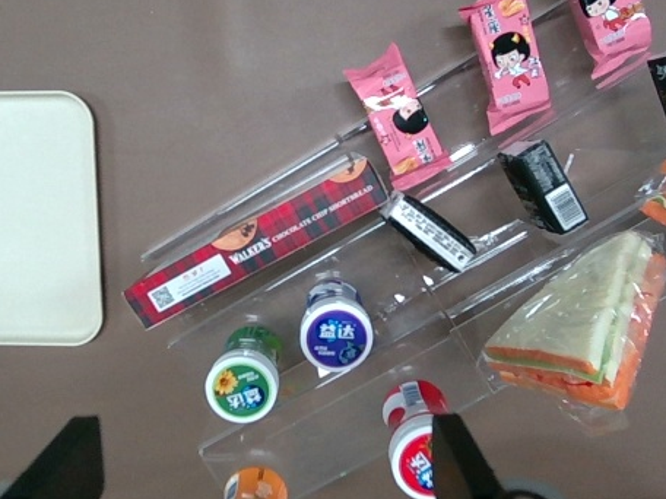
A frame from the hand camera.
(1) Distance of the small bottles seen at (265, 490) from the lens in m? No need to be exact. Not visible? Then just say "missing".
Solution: about 0.43m
